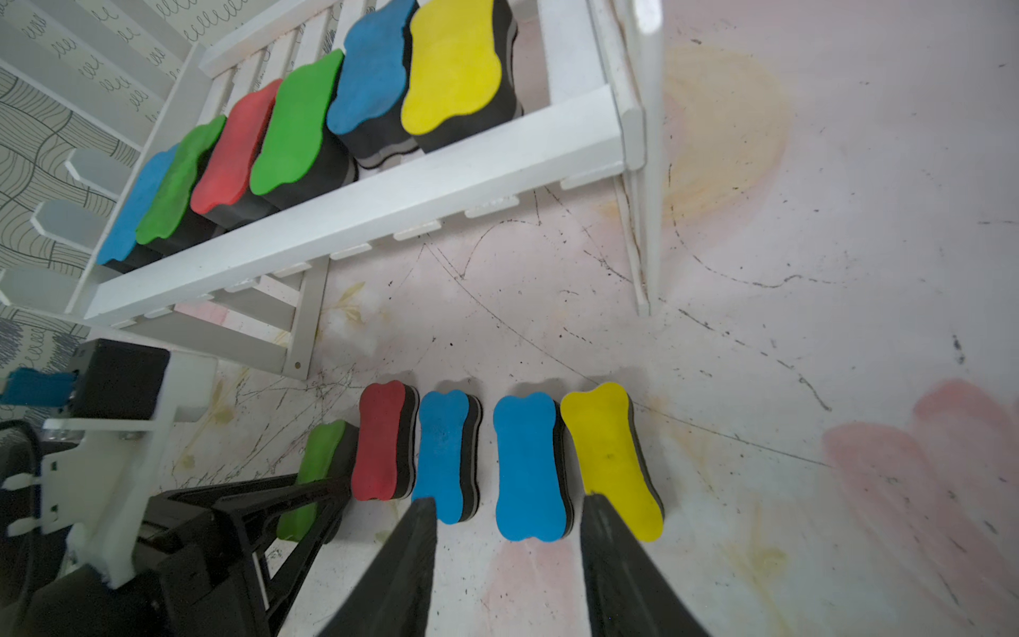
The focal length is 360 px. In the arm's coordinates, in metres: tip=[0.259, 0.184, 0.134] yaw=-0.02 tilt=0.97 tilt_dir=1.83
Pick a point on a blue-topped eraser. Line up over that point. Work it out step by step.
Blue-topped eraser: pixel (451, 412)
Going straight down, the gripper lands at: (589, 507)
Offset right in the image ≈ -0.078 m
Offset up in the image ≈ 0.050 m
Image right, in the arm's axes = (cos(yaw), sin(yaw)) = (cos(-0.02), sin(-0.02)) = (1.000, -0.020)
Image up, in the arm's axes = (-sin(yaw), cos(yaw)) = (0.020, 1.000)
Move = offset right × image right + offset up × image up = -0.078 × (1.000, -0.020) + 0.050 × (0.020, 1.000) = (-0.077, 0.052) m
Target = tip + move = (0.259, 0.184) + (-0.077, 0.052) = (0.182, 0.236) m
Distance to move = √((-0.077)² + 0.052²) = 0.093 m
Lined up before moving (within 0.02 m)? 0.093 ≥ 0.02, so no
